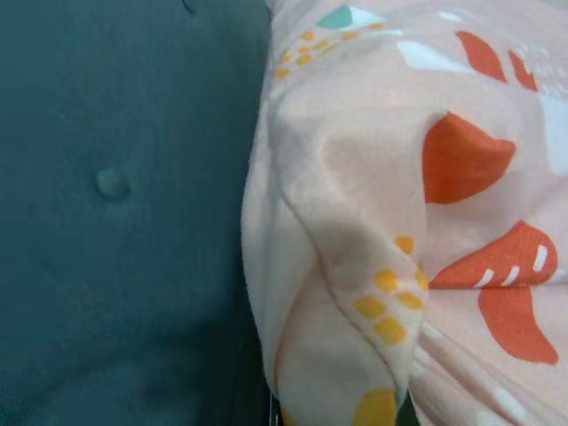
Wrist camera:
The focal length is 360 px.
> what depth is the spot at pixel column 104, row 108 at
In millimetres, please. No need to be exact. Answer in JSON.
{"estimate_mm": 216}
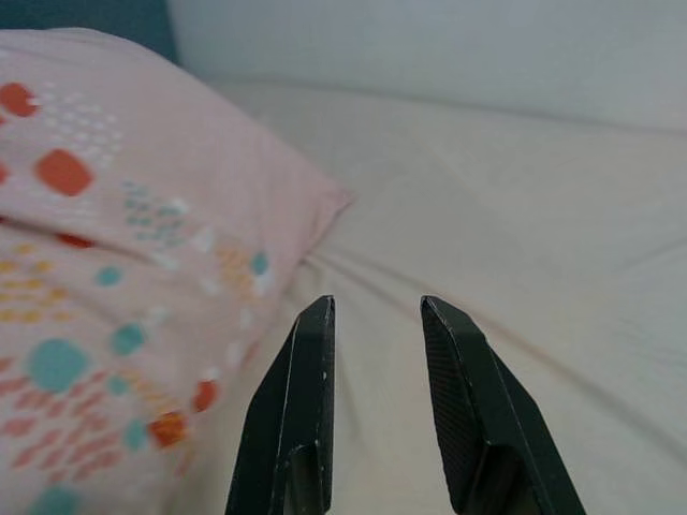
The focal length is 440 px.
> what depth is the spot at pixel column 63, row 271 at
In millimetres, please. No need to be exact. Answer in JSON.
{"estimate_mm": 279}
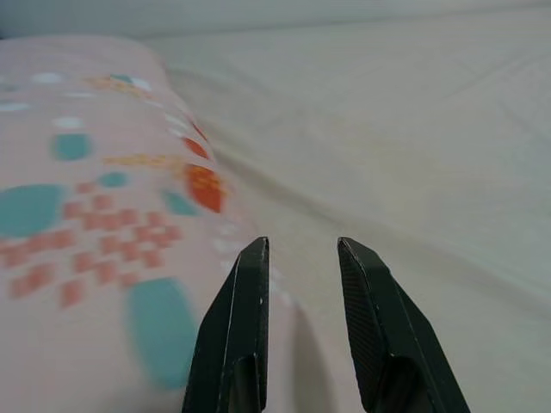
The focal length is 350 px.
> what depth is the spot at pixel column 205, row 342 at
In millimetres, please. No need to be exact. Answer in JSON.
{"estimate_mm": 70}
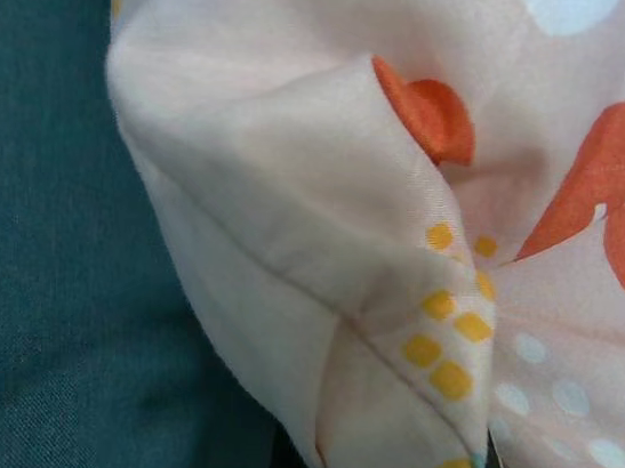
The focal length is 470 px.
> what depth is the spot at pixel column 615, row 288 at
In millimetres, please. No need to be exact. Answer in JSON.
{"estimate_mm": 82}
